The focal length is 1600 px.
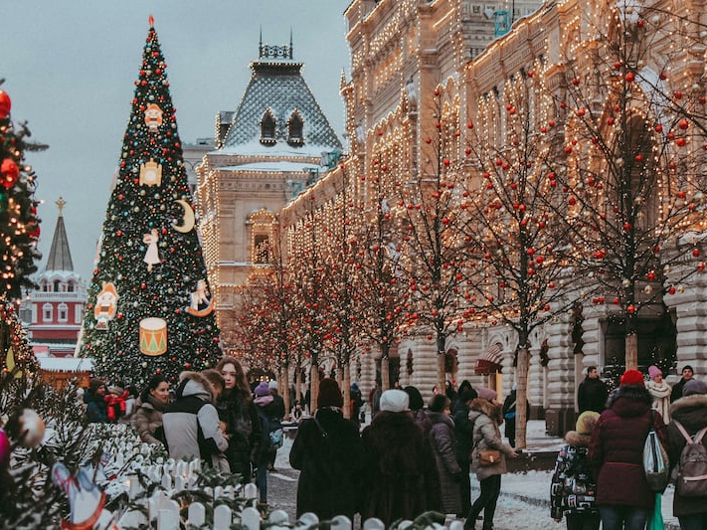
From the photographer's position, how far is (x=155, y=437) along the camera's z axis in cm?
1407

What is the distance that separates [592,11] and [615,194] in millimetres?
7433

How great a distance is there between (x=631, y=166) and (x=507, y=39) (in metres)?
25.7

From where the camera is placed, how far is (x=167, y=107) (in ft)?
134

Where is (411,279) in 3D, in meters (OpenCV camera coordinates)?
(1.31, 0.34, 36.48)

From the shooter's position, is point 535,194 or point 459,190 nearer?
point 535,194

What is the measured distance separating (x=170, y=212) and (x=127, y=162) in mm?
1707

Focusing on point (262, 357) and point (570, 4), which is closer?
point (570, 4)

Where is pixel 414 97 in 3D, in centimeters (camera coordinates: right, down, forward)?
(216, -596, 5712)

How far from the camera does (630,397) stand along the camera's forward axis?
11748mm

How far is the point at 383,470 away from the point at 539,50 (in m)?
34.6

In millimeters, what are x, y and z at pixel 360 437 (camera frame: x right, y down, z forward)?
(51, 1263, 11759)

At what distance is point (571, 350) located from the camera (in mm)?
40214

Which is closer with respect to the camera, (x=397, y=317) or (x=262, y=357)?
(x=397, y=317)

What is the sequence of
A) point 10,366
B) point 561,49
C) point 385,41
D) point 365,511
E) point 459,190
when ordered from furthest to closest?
1. point 385,41
2. point 459,190
3. point 561,49
4. point 10,366
5. point 365,511

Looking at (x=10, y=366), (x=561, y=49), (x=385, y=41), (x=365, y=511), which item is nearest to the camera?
(x=365, y=511)

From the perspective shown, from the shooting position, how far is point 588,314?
126ft

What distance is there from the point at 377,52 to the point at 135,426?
50662 mm

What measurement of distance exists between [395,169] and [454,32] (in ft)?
18.1

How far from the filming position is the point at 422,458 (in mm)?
11513

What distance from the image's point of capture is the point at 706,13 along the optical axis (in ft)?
103

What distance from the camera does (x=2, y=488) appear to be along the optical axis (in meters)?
6.14

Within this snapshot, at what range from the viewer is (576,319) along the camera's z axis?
130ft
